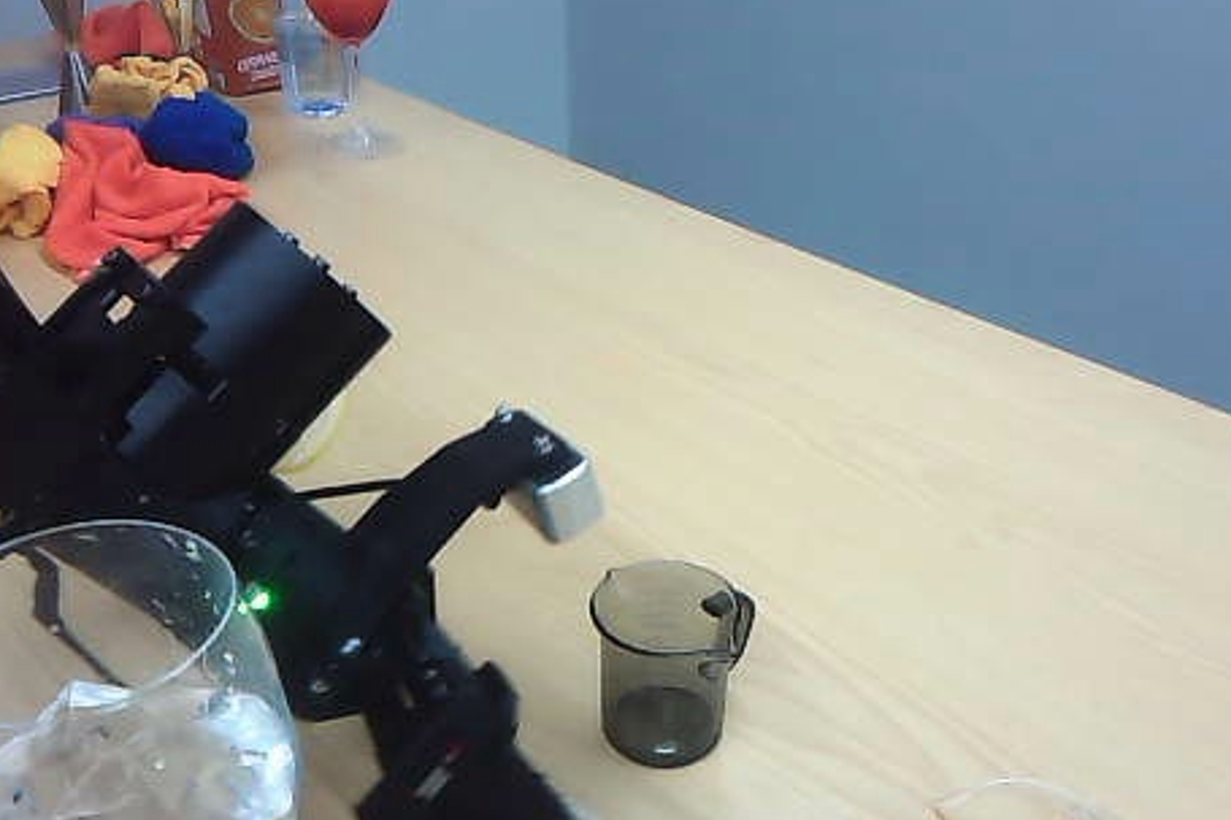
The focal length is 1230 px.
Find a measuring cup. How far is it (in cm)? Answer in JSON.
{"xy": [672, 623], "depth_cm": 48.9}
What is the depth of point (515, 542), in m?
0.604
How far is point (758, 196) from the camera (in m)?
2.162
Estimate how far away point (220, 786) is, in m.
0.265
